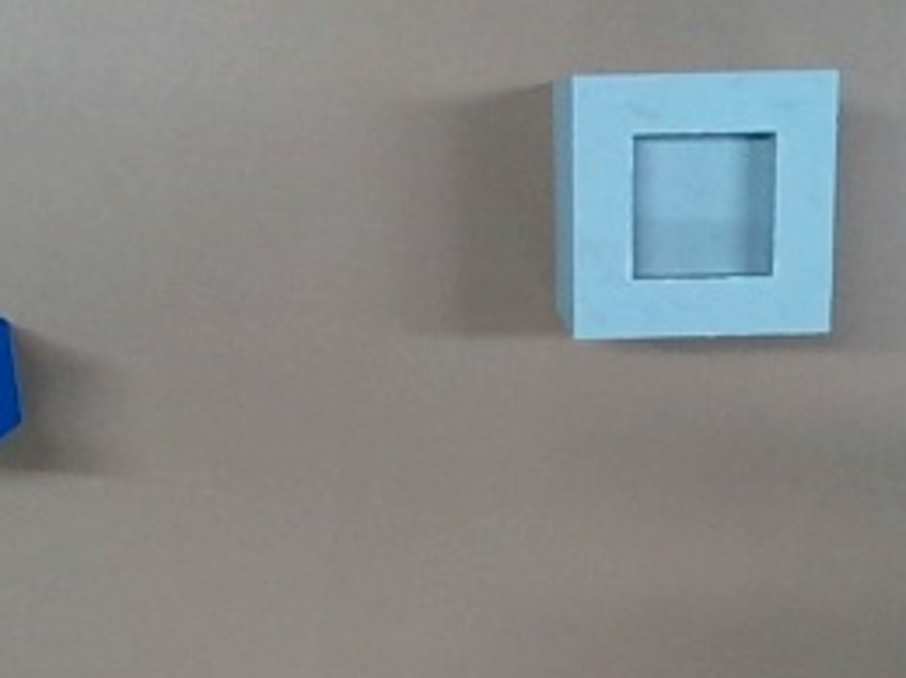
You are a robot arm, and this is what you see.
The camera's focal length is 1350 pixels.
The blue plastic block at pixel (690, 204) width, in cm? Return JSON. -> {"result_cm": 10}
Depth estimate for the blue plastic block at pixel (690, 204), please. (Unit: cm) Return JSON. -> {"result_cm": 47}
